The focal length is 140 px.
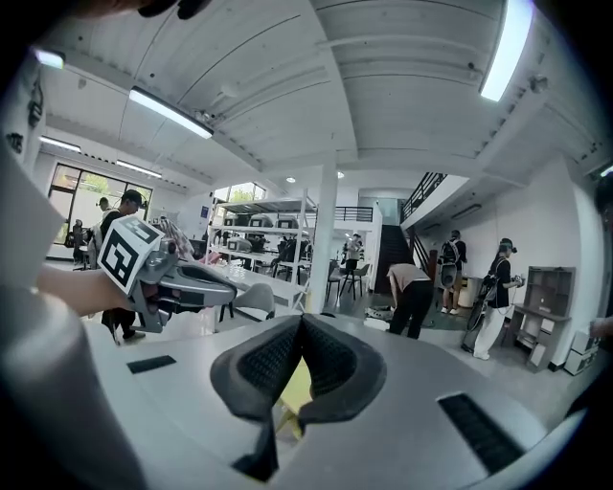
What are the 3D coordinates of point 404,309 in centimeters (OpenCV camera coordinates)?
(114.5, 78.0, 139.7)

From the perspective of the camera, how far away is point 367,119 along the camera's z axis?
1.395 metres

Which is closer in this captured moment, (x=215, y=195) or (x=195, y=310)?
(x=195, y=310)

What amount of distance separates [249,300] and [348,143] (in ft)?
8.300

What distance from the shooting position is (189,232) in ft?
15.043

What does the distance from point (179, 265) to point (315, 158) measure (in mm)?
2640

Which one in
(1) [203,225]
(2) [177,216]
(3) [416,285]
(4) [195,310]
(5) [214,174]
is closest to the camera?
(4) [195,310]

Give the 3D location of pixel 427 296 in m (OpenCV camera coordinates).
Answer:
(1.342, 0.594, 1.262)

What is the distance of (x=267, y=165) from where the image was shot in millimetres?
2742

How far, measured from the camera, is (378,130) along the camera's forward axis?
1532mm

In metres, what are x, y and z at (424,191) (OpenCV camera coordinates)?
(4.024, -1.712, 3.939)

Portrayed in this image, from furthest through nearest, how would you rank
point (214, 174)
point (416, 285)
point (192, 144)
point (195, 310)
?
point (214, 174)
point (192, 144)
point (416, 285)
point (195, 310)

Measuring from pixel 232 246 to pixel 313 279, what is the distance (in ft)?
4.877

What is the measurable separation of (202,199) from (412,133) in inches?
258.17

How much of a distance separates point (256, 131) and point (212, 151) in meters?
1.178

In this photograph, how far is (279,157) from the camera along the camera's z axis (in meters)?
2.531

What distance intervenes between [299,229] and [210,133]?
67.63 inches

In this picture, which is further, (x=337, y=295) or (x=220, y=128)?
(x=337, y=295)

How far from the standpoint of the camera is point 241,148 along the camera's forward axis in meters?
2.264

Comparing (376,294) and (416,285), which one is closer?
(416,285)

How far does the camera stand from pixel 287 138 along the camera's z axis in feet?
6.503

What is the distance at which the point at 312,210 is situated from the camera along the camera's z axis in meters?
2.298

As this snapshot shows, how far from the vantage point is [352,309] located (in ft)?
7.519
